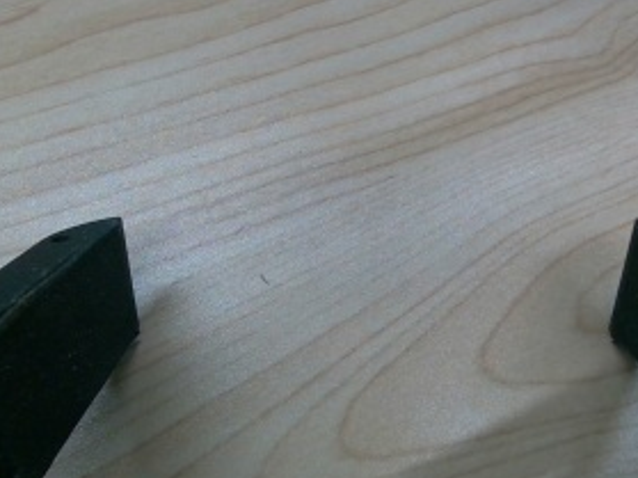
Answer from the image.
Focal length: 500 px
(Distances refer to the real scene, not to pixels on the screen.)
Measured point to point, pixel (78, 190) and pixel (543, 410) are 104 mm apart.
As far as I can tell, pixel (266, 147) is 113 mm from the camera.
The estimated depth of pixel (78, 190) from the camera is 109 mm.
